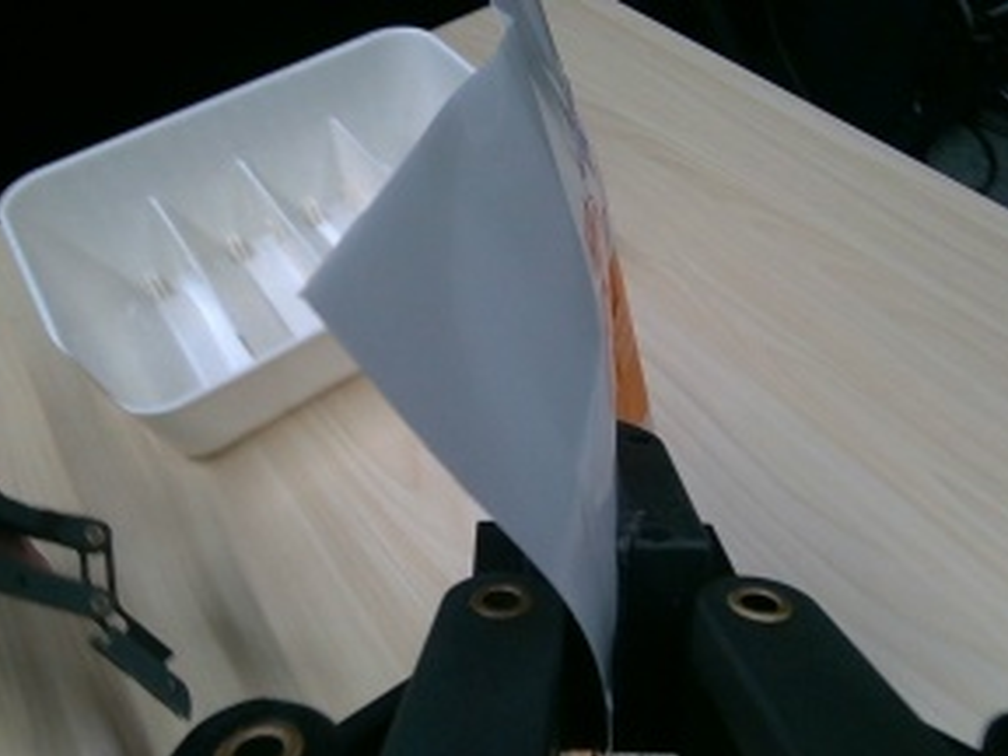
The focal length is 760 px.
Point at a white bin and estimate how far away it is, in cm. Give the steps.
Pixel: (173, 232)
Edge pixels: (216, 99), (333, 384)
Apparent size = sqrt((333 - 216)^2 + (384 - 99)^2) = 308 px
Actual size: about 16.4 cm
Distance = focal length * actual size / apparent size = 760 * 16.4 / 308 = 40.5 cm
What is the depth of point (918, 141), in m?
1.452
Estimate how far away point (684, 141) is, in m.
0.488
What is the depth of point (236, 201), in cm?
43.0
